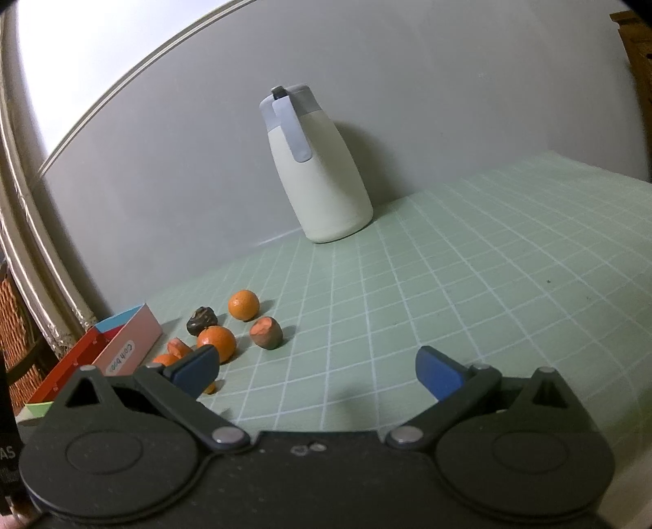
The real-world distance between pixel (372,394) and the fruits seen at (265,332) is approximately 12.3 cm.
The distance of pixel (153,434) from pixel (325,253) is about 41.6 cm.
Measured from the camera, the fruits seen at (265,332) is 27.4 cm away.
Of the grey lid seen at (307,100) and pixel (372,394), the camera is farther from the grey lid seen at (307,100).
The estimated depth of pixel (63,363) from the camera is 36.4 cm.
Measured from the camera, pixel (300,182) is 45.4 cm away.
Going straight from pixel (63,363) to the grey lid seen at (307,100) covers 59.4 cm.
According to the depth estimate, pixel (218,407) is 23.5 cm from the camera.
